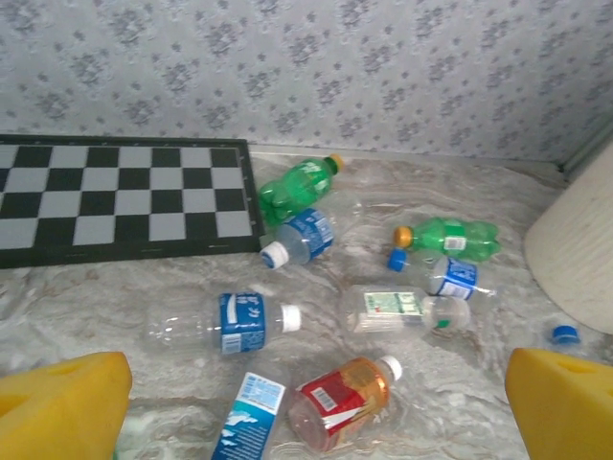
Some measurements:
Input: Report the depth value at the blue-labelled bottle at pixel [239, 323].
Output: 38.4 cm
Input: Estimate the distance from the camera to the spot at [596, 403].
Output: 6.4 cm
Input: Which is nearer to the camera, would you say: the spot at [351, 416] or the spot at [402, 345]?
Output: the spot at [351, 416]
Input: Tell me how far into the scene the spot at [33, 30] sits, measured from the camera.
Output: 45.8 cm
